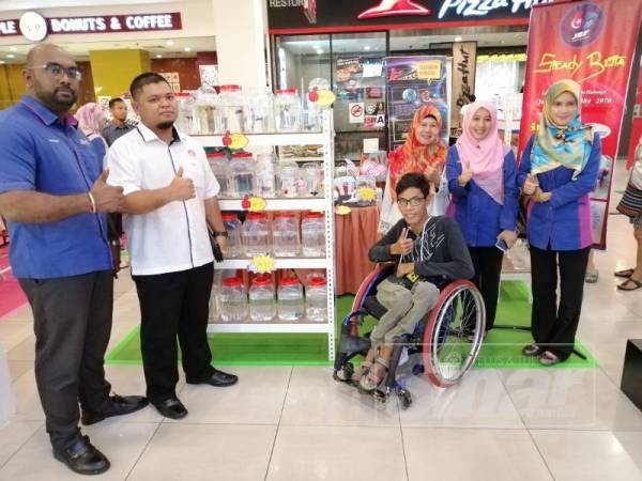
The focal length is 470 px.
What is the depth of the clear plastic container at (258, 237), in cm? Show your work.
Edge pixels: (252, 212), (252, 257)
True size ≈ 25.9 cm
Size in the image = 257 − 212 = 45 px
Depth = focal length × true size / size in the image = 470 × 25.9 / 45 = 270.5 cm
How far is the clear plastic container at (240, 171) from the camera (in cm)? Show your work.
Edge pixels: (239, 151), (242, 197)
True size ≈ 25.2 cm
Size in the image = √((242 − 239)² + (197 − 151)²) = 46 px
Depth = focal length × true size / size in the image = 470 × 25.2 / 46 = 257.5 cm
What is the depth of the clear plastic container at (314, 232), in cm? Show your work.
Edge pixels: (313, 211), (313, 257)
True size ≈ 26.3 cm
Size in the image = 257 − 211 = 46 px
Depth = focal length × true size / size in the image = 470 × 26.3 / 46 = 268.7 cm
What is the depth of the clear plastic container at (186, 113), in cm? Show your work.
Edge pixels: (183, 91), (187, 134)
True size ≈ 23.8 cm
Size in the image = √((187 − 183)² + (134 − 91)²) = 43 px
Depth = focal length × true size / size in the image = 470 × 23.8 / 43 = 260.1 cm
